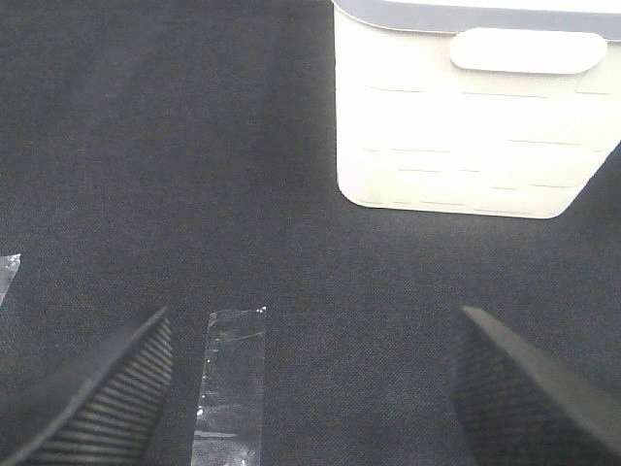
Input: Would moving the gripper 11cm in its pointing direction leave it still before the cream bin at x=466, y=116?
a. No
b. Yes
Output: b
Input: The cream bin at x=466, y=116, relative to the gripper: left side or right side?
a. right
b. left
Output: a
